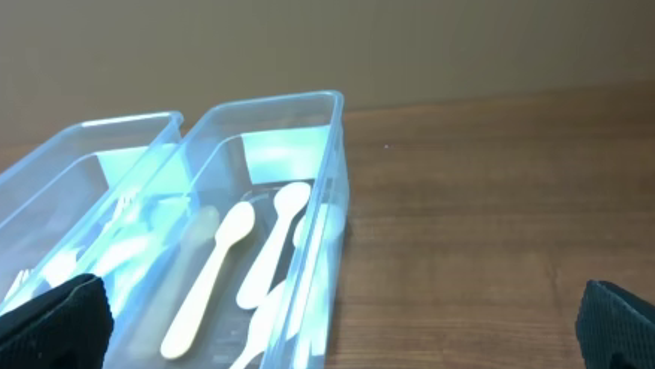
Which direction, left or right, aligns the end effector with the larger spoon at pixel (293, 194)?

For alignment with the larger spoon at pixel (293, 194), the direction of travel is left.

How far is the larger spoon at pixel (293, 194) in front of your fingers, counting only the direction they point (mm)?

The forward offset of the larger spoon at pixel (293, 194) from the gripper's fingertips along the gripper's pointing direction is 323 millimeters.

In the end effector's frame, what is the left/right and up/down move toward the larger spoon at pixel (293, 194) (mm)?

The in-plane displacement from the gripper axis to the larger spoon at pixel (293, 194) amounts to 50 millimeters left and 184 millimeters down.

